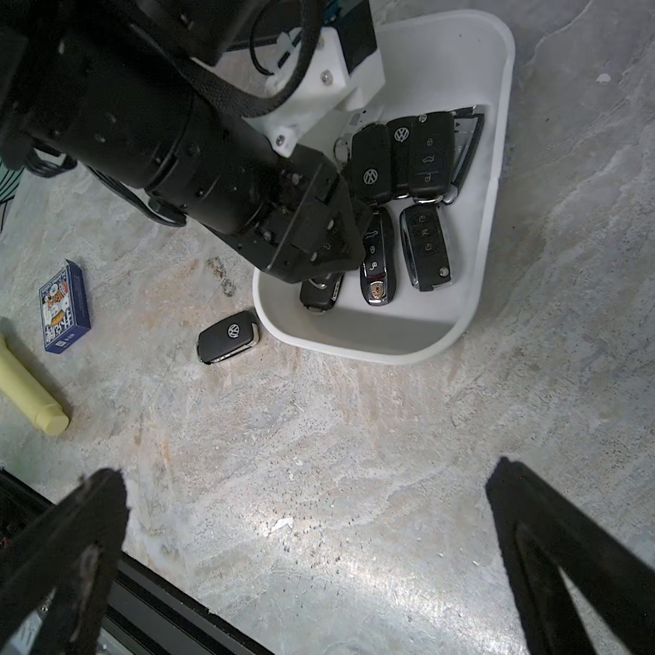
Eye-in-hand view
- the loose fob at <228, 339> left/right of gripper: left
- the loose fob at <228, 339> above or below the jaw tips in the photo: above
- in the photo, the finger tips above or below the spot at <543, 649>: above
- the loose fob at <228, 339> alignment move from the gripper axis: 8 centimeters left, then 9 centimeters down
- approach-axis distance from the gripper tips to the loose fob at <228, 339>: 25 centimeters
